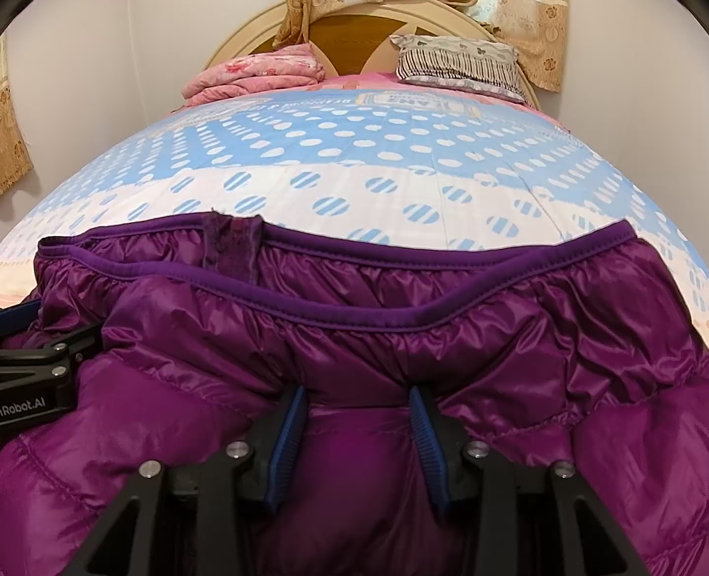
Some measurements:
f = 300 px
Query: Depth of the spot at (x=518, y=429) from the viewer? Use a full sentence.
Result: In camera coordinates, the spot at (x=518, y=429) has a depth of 9.5 cm.
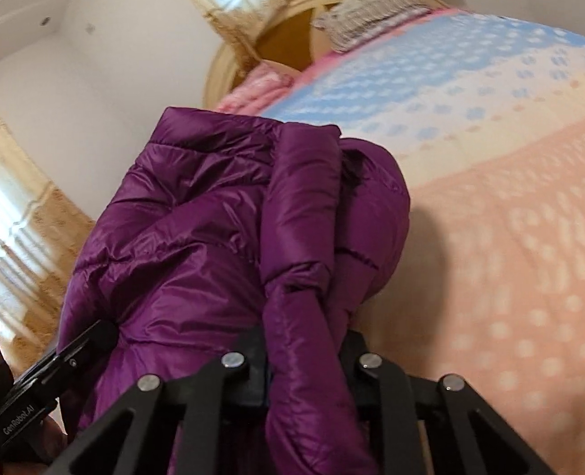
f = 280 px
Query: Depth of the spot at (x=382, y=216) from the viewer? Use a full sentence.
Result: In camera coordinates, the spot at (x=382, y=216) has a depth of 12.3 cm.
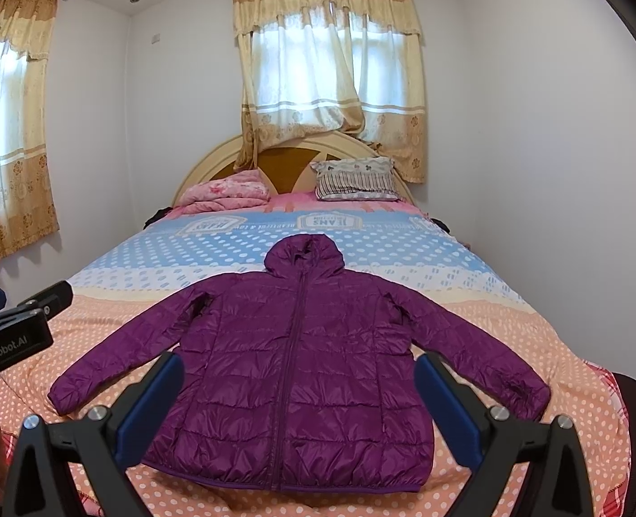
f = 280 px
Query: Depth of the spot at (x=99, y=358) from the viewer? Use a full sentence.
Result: In camera coordinates, the spot at (x=99, y=358) has a depth of 38.1 cm.
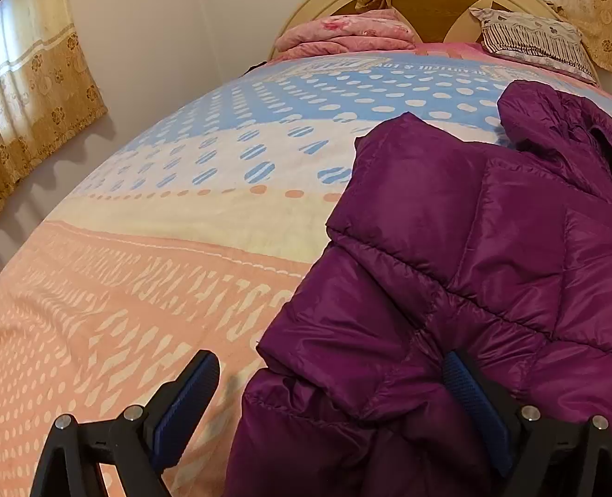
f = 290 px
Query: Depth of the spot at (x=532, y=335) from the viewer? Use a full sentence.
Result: In camera coordinates, the spot at (x=532, y=335) has a depth of 8.4 cm.
